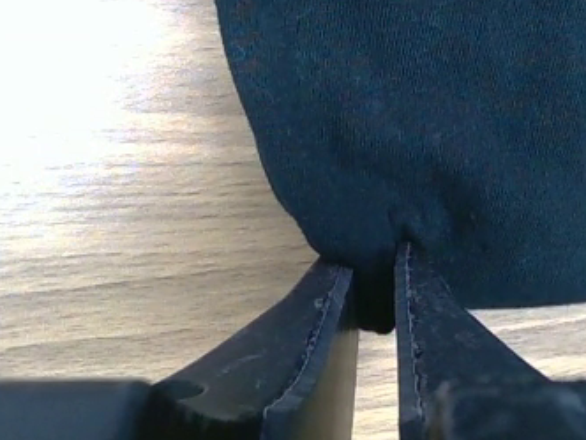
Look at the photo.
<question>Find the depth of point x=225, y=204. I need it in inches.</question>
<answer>5.8 in</answer>
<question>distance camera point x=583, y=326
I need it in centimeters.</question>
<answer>16.9 cm</answer>
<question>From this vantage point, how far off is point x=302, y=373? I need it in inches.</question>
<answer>3.3 in</answer>
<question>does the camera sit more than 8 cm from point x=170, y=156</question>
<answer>Yes</answer>
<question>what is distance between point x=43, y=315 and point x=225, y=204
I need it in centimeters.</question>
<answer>4.5 cm</answer>
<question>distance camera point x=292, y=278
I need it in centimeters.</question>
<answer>15.6 cm</answer>
